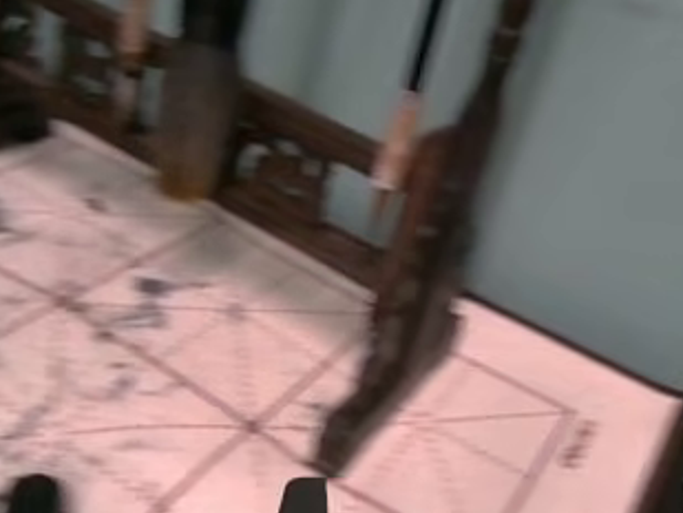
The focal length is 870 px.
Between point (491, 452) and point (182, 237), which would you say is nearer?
point (491, 452)

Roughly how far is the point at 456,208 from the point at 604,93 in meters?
0.12

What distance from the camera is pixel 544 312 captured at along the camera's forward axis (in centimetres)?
43.8

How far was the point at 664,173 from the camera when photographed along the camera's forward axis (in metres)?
0.38

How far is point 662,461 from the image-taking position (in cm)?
36.0

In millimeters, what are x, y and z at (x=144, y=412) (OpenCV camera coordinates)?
(-71, 58, 337)

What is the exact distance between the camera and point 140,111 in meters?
0.38

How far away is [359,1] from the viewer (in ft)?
1.40

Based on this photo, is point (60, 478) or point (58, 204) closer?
point (60, 478)

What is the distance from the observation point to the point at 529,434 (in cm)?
36.5

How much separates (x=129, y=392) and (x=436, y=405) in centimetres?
12.3

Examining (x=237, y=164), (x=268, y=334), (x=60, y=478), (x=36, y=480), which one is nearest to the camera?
(x=36, y=480)

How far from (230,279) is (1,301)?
0.314ft

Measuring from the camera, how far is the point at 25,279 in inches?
15.24

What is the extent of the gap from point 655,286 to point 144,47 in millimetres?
252

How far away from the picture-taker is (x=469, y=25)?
0.40 meters

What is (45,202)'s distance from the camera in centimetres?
43.8

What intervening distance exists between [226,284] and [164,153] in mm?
88

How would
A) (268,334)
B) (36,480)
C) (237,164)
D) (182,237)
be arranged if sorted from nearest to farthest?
(36,480) < (237,164) < (268,334) < (182,237)

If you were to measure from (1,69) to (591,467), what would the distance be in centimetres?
31.4

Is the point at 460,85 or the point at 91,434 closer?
the point at 91,434

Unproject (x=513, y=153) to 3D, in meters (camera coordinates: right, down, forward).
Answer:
(0.084, -0.050, 0.415)

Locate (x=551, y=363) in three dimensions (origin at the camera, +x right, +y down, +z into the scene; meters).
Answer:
(0.101, 0.052, 0.410)
